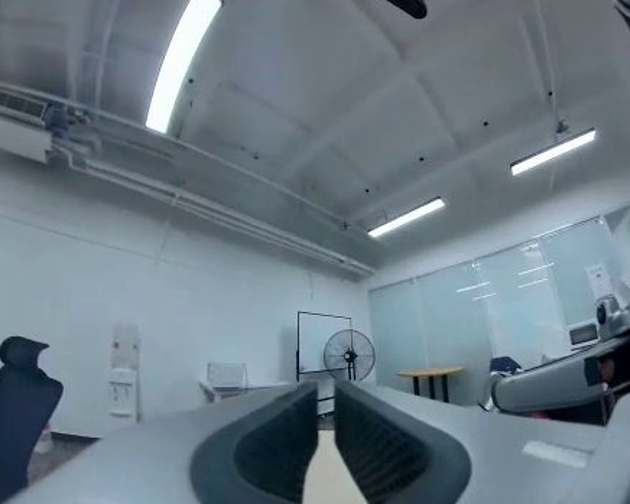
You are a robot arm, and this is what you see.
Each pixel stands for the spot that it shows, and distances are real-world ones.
the point at [489, 355] → the point at [386, 85] length: 12.1 feet
camera-to-point at [509, 181] distance: 9.3 feet
depth of the point at [208, 363]: 7.0 feet
the point at [256, 81]-the point at [489, 355] closer to camera: The point at [256, 81]
the point at [477, 185] depth beyond the point at [386, 85]: 3.8 feet
